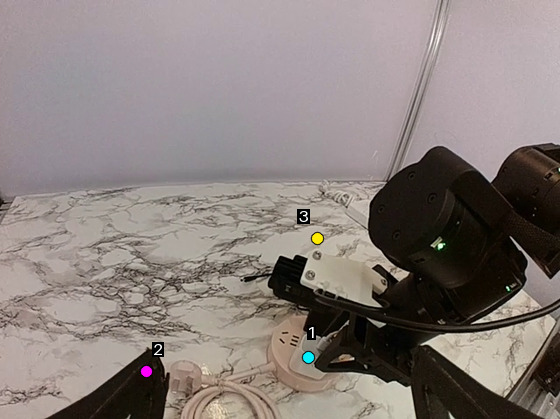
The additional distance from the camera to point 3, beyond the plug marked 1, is 31.4 centimetres.
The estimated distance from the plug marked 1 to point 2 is 23.2 centimetres.
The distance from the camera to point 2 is 8.0 centimetres.
